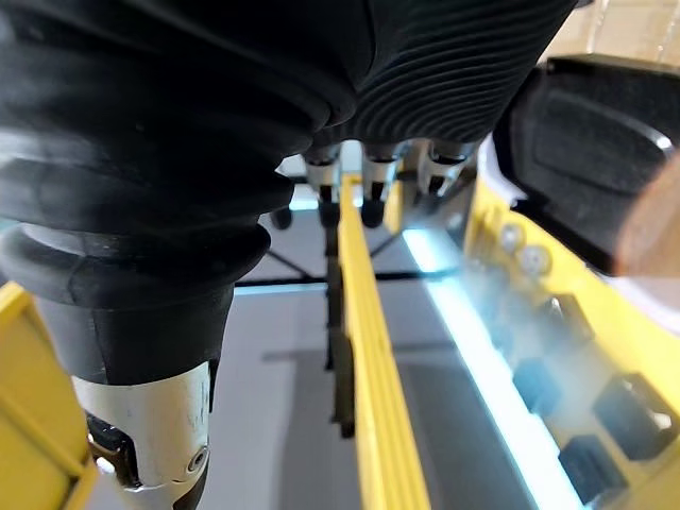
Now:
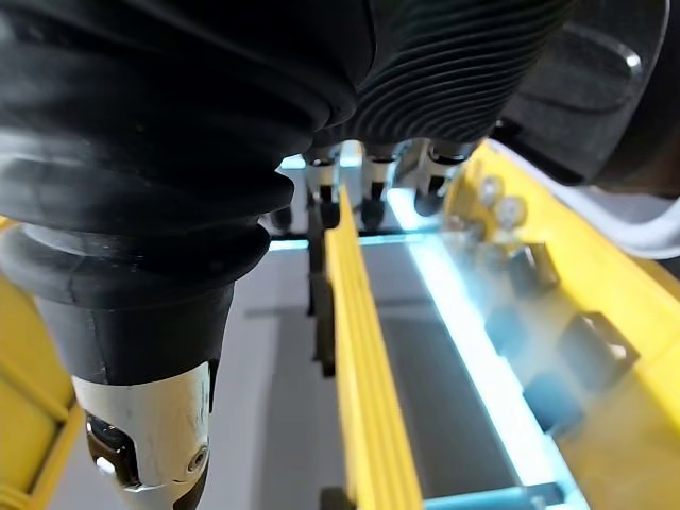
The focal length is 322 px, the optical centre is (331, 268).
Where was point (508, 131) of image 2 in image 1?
[533, 204]
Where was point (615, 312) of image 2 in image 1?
[657, 376]
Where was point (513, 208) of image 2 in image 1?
[537, 257]
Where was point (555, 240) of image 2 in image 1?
[584, 293]
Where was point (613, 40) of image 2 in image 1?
[644, 126]
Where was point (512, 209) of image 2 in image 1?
[536, 258]
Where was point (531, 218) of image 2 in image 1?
[557, 268]
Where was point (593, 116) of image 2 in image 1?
[626, 198]
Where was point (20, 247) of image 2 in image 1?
on the gripper
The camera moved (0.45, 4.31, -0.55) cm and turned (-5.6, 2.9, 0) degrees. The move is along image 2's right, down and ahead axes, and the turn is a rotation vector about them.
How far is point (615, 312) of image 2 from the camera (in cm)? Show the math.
Match in image 1: (657, 376)
Lens distortion: small
Corrected for the turn = (657, 376) rotated by (5.6, -2.9, 0) degrees = (618, 338)
Shift in y = 338 - 312 = 26 px
Pixels from centre = 338 - 268 = 70 px
Depth = (focal length · move down - pixels from centre · move ahead) / shift = (322 · 4.31 - 70 · (-0.55)) / 26 = (1387.82 - (-38.5)) / 26 = 1426.32 / 26 = 54.9 cm
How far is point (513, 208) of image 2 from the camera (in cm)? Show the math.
Match in image 1: (537, 257)
Lens distortion: small
Corrected for the turn = (537, 257) rotated by (5.6, -2.9, 0) degrees = (516, 226)
Shift in y = 226 - 208 = 18 px
Pixels from centre = 226 - 268 = -42 px
Depth = (focal length · move down - pixels from centre · move ahead) / shift = (322 · 4.31 - (-42) · (-0.55)) / 18 = (1387.82 - 23.1) / 18 = 1364.72 / 18 = 75.8 cm
